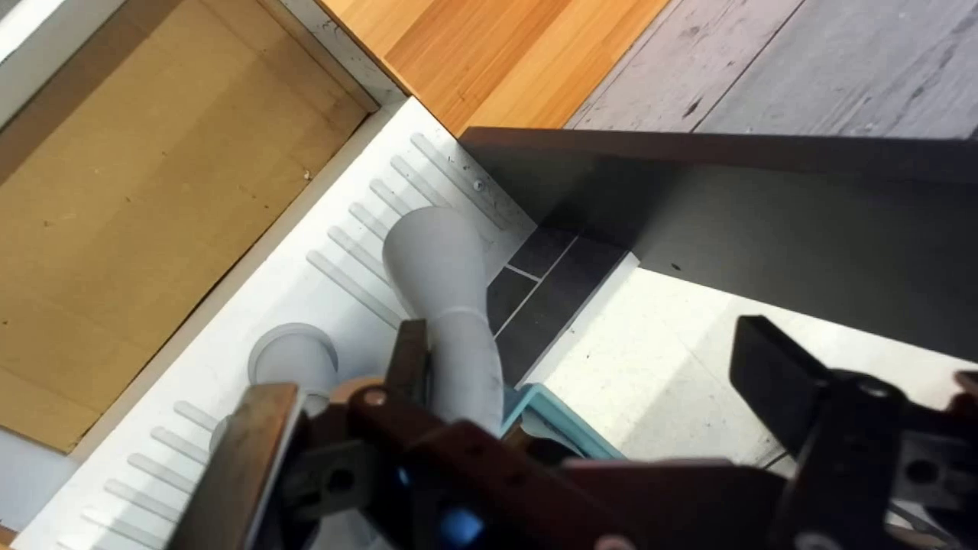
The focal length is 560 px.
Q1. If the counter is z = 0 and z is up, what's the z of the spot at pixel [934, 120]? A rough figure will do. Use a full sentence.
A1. Measured up from the counter, the spot at pixel [934, 120] is at 215 mm.

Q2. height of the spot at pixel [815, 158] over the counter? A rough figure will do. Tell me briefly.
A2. The spot at pixel [815, 158] is 226 mm above the counter.

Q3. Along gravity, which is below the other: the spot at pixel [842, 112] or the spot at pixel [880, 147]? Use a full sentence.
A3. Of the spot at pixel [842, 112] and the spot at pixel [880, 147], the spot at pixel [842, 112] is lower.

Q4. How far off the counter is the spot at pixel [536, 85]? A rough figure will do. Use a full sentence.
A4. Measured up from the counter, the spot at pixel [536, 85] is at 0 mm.

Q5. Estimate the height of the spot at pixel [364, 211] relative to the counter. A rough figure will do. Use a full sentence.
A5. Measured up from the counter, the spot at pixel [364, 211] is at 0 mm.

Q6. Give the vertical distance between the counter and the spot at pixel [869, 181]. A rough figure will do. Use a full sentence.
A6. Relative to the counter, the height of the spot at pixel [869, 181] is 242 mm.

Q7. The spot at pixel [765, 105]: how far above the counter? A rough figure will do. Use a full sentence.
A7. Relative to the counter, the height of the spot at pixel [765, 105] is 149 mm.

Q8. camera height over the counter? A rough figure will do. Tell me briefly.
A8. The lens's height over the counter is 335 mm.

